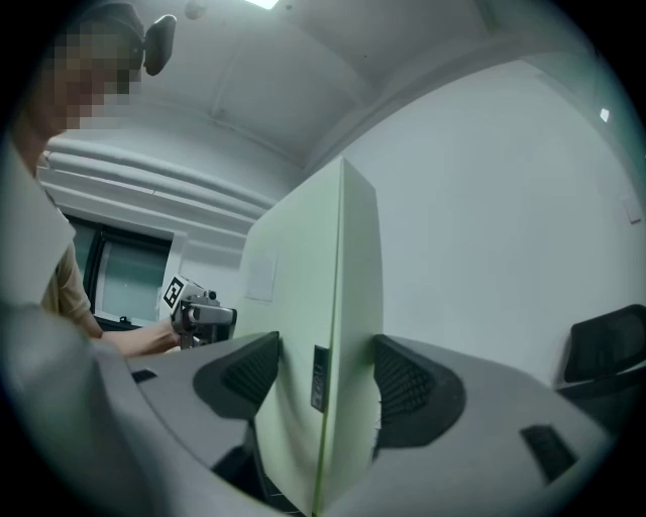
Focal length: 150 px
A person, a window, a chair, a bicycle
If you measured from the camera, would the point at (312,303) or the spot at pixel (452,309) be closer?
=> Measured from the camera, the closer of the point at (312,303) and the spot at pixel (452,309) is the point at (312,303).
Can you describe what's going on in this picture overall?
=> A wide, round-edged view shows a pale green, flat-sided object held upright between two dark, ridged gripper pads. On the left, a person with a pixelated face is holding a device with a black-and-white square marker on it. The room has plain white walls, a window on the left and a dark chair on the right.
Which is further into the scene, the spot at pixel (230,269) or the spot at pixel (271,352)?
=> Between the spot at pixel (230,269) and the spot at pixel (271,352), the one lying at greater depth is the spot at pixel (230,269).
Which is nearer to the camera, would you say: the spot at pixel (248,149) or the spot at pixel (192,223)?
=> Measured from the camera, the closer of the spot at pixel (248,149) and the spot at pixel (192,223) is the spot at pixel (192,223).
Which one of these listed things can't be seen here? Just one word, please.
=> Bicycle
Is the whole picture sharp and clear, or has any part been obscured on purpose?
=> The person's face is pixelated.
